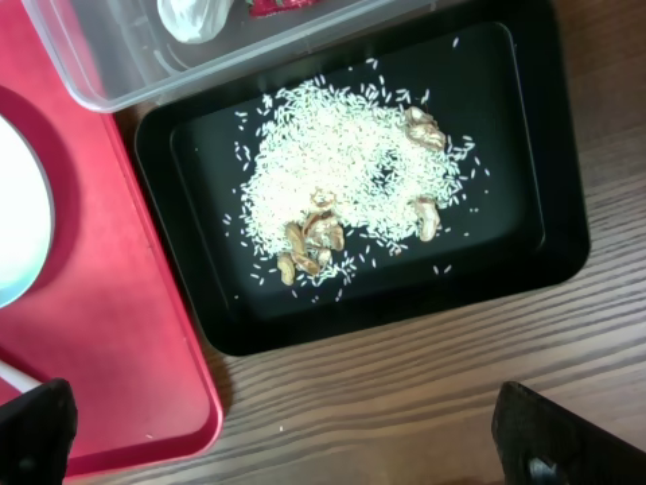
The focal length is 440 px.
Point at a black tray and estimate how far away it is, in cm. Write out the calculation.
Location: (495, 80)
Edge pixels: (157, 225), (570, 128)
Apparent span = sqrt((570 - 157)**2 + (225 - 128)**2) = 424 px
Real span ~ 27.8 cm
Distance = focal length * real span / apparent span = 440 * 27.8 / 424 = 28.8 cm
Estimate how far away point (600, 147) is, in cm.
29.7
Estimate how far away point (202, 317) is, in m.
0.332
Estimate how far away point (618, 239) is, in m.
0.311
